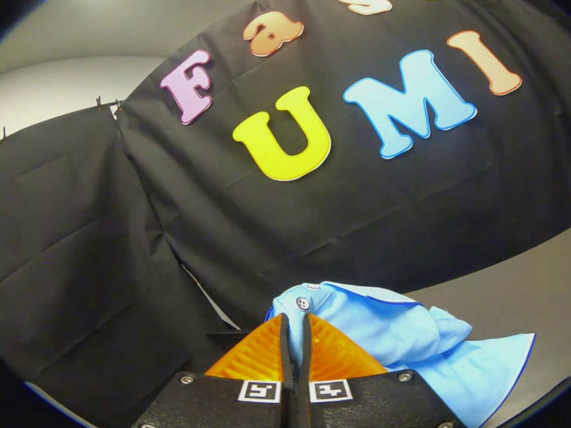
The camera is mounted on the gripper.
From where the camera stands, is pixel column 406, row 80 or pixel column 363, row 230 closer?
pixel column 406, row 80
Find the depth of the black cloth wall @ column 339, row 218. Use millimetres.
815 mm
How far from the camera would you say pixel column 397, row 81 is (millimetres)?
604 mm
